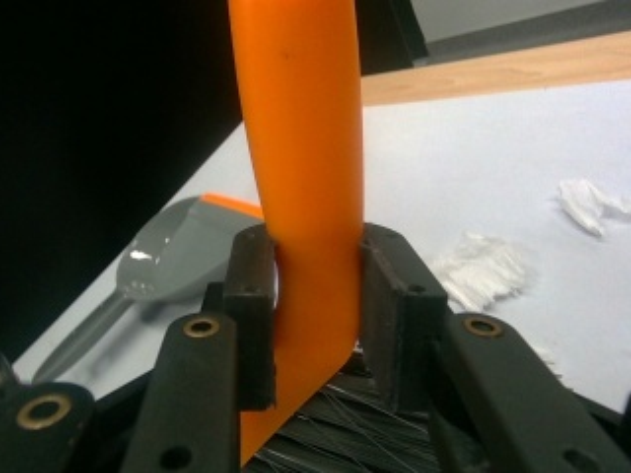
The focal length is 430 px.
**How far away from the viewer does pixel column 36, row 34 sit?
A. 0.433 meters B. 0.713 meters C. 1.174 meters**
B

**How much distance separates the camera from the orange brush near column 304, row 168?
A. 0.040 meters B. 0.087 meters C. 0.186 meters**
B

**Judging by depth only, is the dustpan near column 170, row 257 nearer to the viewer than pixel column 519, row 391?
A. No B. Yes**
A

